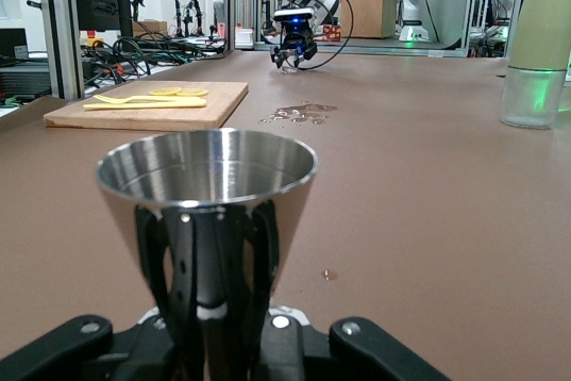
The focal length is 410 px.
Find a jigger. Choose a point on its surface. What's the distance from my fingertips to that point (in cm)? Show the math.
Where the fingertips would meet: pixel (231, 292), depth ≈ 16.4 cm
Jigger: pixel (206, 203), depth ≈ 7.0 cm
Forward = object depth - fingertip depth = 7.0 - 16.4 = -9.4 cm
Right of the fingertips ≈ 0.2 cm
Down from the fingertips ≈ -5.1 cm
Distance = sqrt(forward^2 + right^2 + down^2) = sqrt((-9.4)^2 + 0.2^2 + (-5.1)^2) = 10.7 cm
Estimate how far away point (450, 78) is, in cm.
107.8
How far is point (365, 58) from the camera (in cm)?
158.0
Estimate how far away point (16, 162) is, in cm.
42.9
